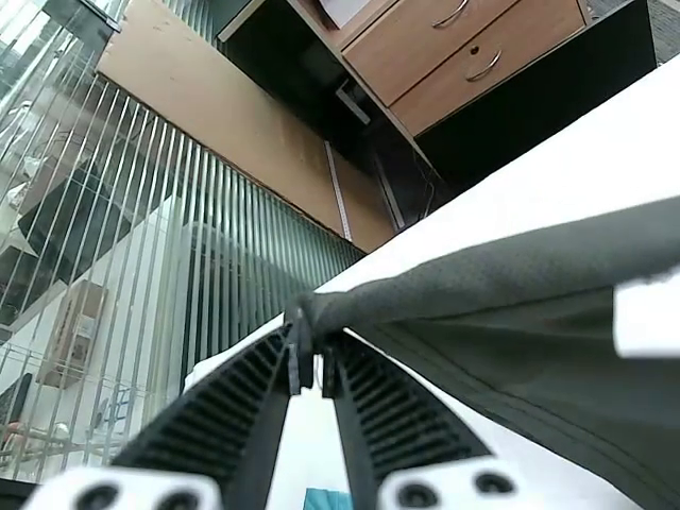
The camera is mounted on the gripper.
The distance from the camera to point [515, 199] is 45.7 cm.
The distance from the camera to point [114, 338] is 66.4 cm.
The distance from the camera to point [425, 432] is 8.7 cm.
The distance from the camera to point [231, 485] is 7.7 cm.
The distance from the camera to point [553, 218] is 42.6 cm.
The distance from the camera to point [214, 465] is 8.0 cm.
